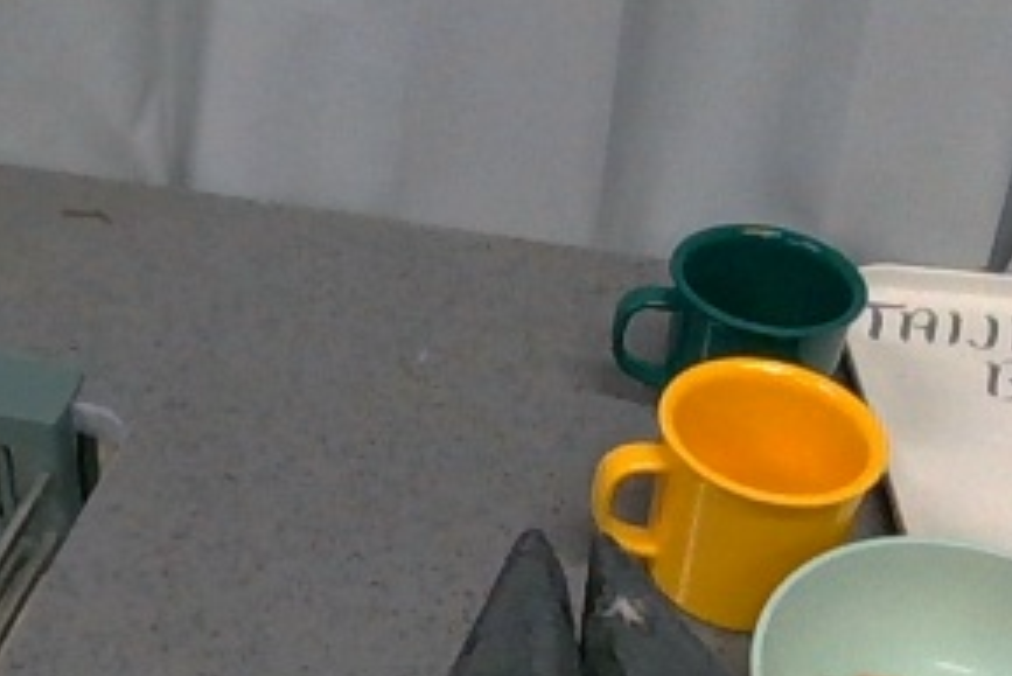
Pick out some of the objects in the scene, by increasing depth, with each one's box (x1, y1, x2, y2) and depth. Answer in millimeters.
- yellow mug: [592, 357, 889, 630], 486 mm
- dark green mug: [613, 224, 868, 389], 558 mm

